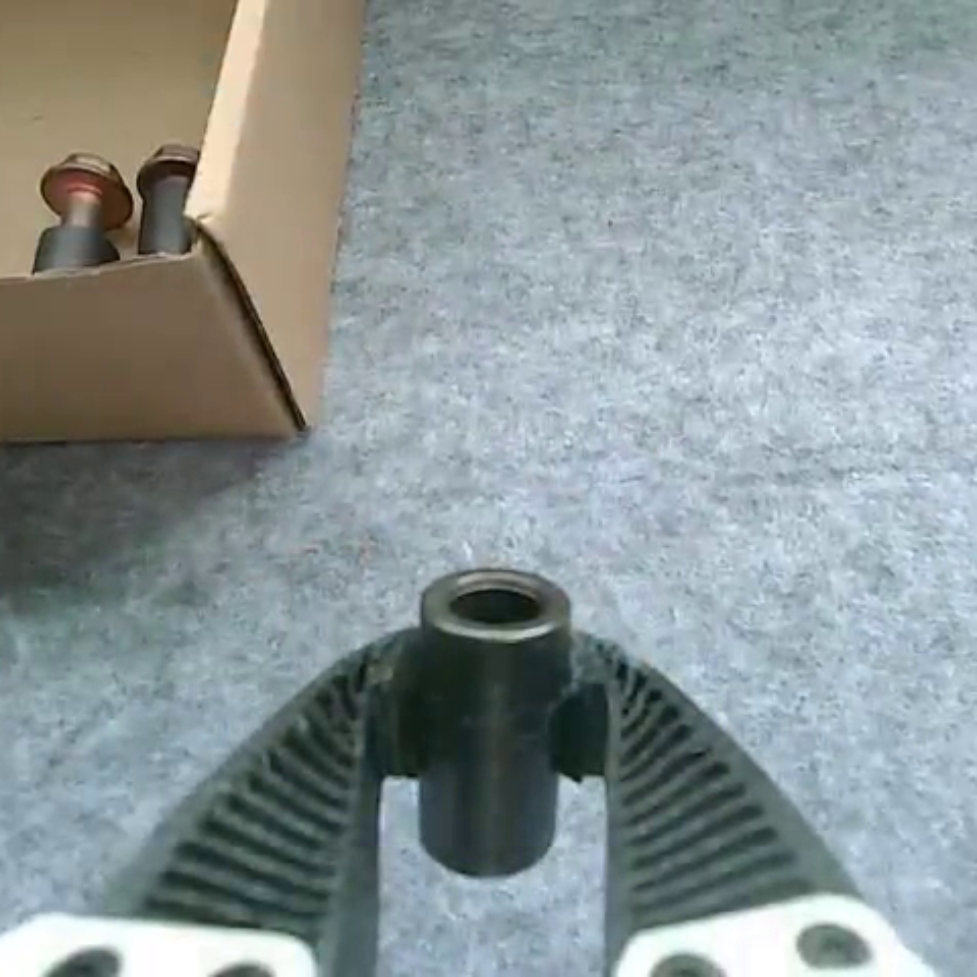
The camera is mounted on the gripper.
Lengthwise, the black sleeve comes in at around 3.8 centimetres.
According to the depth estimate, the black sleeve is 10.9 centimetres from the camera.
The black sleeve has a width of 1.9 centimetres.
